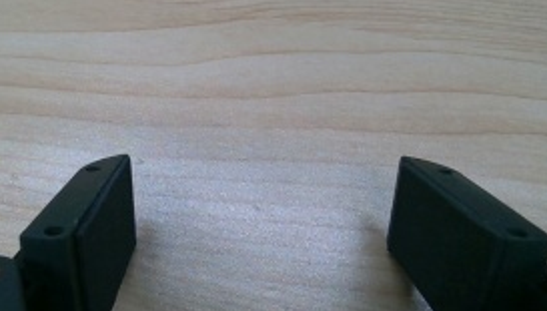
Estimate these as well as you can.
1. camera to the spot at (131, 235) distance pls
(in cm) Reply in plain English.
I'd estimate 9.6 centimeters.
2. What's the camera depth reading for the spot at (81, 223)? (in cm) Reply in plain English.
Roughly 6.4 centimeters.
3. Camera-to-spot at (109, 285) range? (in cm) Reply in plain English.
The depth is 7.4 centimeters.
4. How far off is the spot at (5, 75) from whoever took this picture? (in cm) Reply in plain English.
12.3 centimeters.
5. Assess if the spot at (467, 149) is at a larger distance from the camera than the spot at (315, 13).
no
